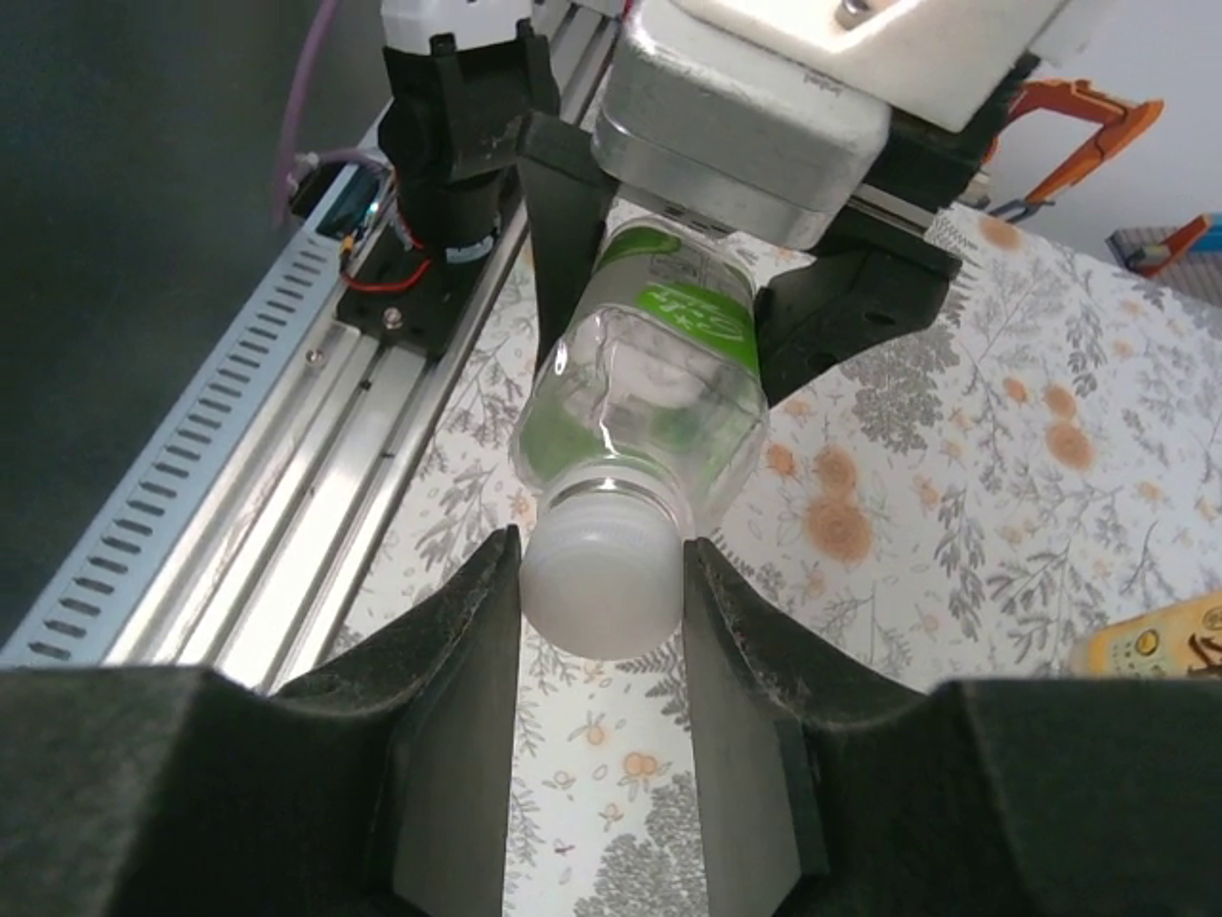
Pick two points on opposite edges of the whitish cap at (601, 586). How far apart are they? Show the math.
True size: about 3.4 cm
Edges: (601, 490), (601, 660)
Size in the image = 660 - 490 = 170 px
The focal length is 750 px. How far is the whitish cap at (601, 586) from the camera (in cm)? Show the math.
Distance from the camera = focal length * true size / size in the image = 750 * 3.4 / 170 = 15.0 cm
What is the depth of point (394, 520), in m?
0.408
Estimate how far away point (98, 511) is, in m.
0.375
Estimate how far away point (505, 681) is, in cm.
11.3
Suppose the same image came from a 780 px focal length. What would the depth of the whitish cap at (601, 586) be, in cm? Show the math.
Distance from the camera = focal length * true size / size in the image = 780 * 3.4 / 170 = 15.6 cm
